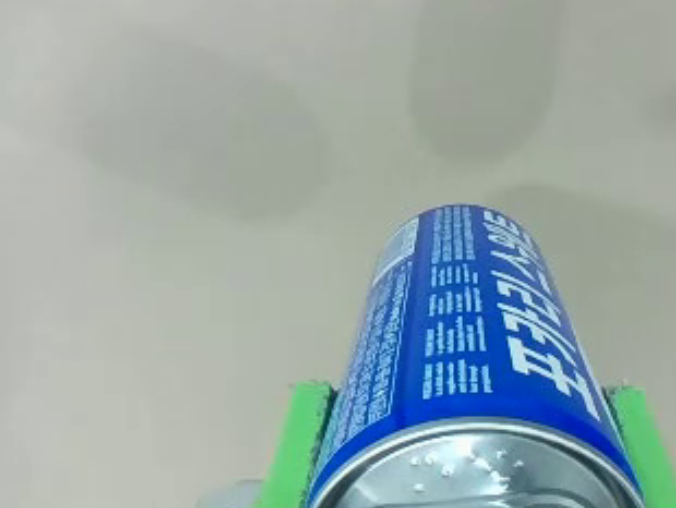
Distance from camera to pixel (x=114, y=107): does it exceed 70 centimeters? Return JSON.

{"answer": false}

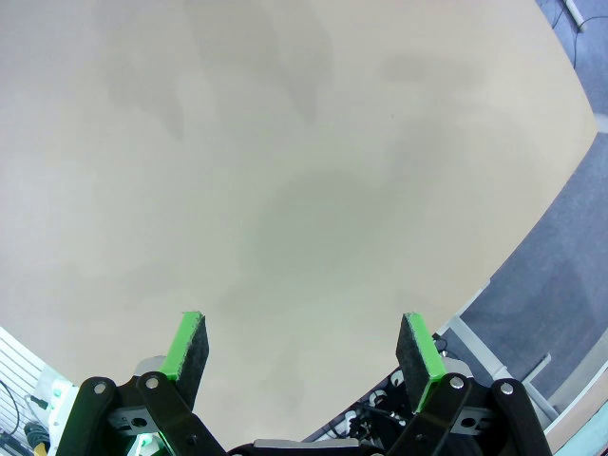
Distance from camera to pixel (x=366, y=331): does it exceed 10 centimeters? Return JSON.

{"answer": true}

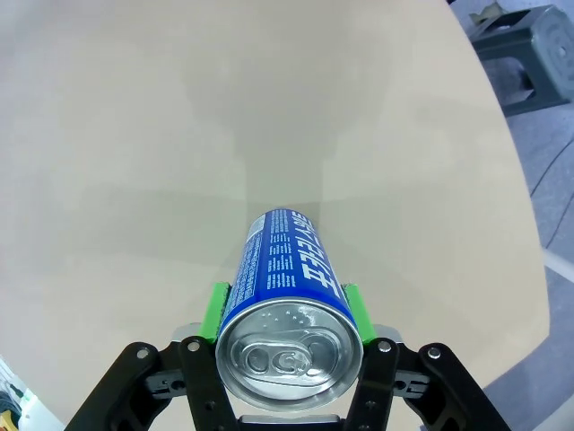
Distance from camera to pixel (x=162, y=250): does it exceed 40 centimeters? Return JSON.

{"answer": false}

